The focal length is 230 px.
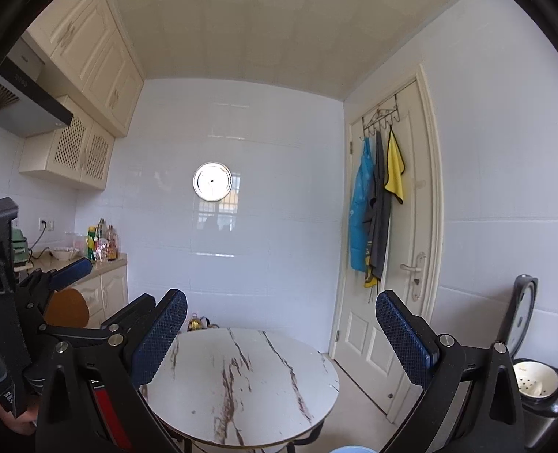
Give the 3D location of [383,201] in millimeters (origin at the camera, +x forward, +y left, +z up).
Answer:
(1249, -624, 151)

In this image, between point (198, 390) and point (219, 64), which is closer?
point (198, 390)

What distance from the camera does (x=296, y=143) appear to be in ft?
5.89

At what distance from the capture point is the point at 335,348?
169.9 cm

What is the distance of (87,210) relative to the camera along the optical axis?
137.1 cm

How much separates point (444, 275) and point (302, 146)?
144.9 centimetres

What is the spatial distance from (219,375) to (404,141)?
1.44 meters

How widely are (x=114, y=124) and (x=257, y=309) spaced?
182.6 cm

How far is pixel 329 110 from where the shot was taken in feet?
6.21

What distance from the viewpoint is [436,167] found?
876 millimetres

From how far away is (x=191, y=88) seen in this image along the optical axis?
159.4 centimetres

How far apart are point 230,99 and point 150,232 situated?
1266 mm

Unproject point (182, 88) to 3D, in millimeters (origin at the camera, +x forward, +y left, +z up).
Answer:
(1575, 844, 1210)

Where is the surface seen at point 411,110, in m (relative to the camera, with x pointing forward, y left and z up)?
(1.048, -0.788, 0.694)

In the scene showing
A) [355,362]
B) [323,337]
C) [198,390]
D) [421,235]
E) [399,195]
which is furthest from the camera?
[323,337]

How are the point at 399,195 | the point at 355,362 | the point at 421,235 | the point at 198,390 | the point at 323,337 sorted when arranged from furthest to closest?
the point at 323,337 → the point at 355,362 → the point at 399,195 → the point at 421,235 → the point at 198,390

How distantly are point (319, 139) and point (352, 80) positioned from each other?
0.63m

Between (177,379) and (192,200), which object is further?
(192,200)

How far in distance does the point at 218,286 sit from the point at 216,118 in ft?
4.39

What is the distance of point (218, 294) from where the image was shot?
63.82 inches

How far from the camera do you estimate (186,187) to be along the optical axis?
5.197 ft

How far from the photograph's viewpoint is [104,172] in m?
1.35

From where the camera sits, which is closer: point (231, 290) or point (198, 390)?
point (198, 390)
